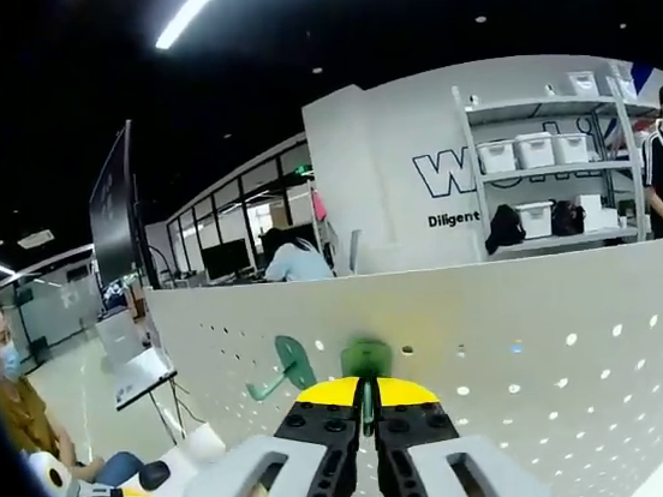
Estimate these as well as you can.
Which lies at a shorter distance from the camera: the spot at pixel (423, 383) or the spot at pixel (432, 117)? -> the spot at pixel (423, 383)
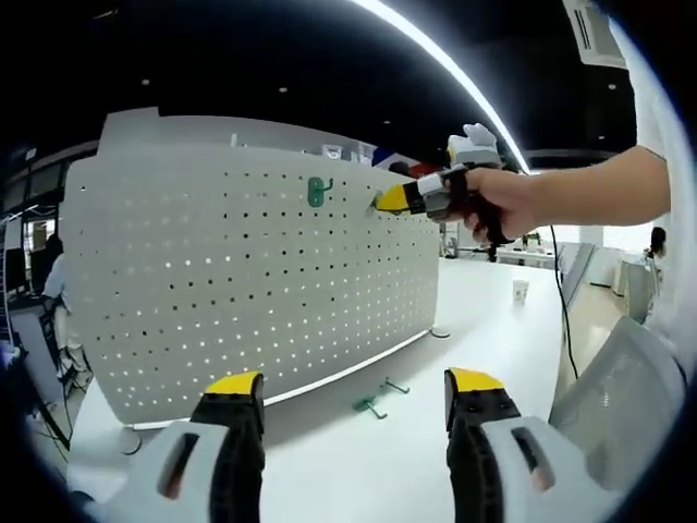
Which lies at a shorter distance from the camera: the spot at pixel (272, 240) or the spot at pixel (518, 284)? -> the spot at pixel (272, 240)
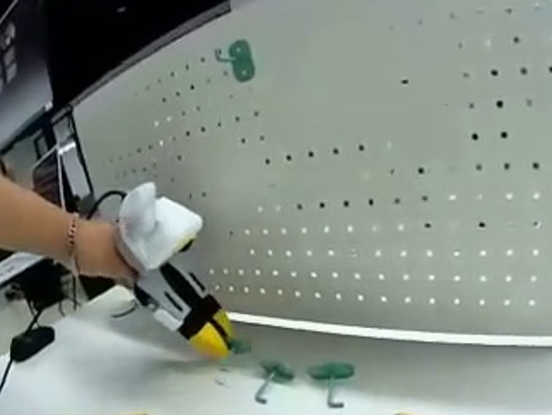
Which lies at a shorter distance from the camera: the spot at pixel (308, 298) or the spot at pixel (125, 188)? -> the spot at pixel (308, 298)
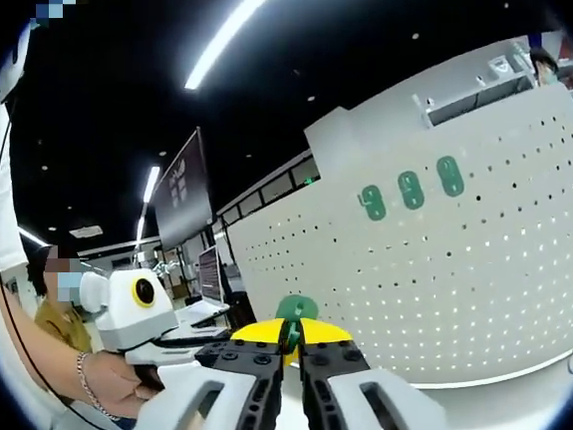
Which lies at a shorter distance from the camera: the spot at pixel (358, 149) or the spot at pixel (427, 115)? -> the spot at pixel (427, 115)
